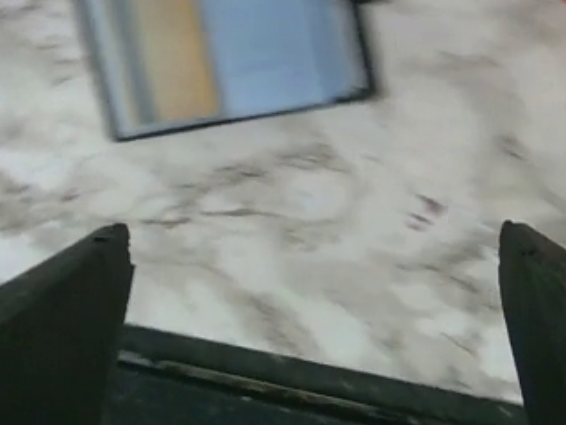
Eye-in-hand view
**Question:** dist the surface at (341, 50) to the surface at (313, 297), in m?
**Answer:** ~0.129 m

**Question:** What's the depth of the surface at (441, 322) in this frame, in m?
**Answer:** ~0.334 m

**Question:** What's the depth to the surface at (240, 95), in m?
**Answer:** ~0.336 m

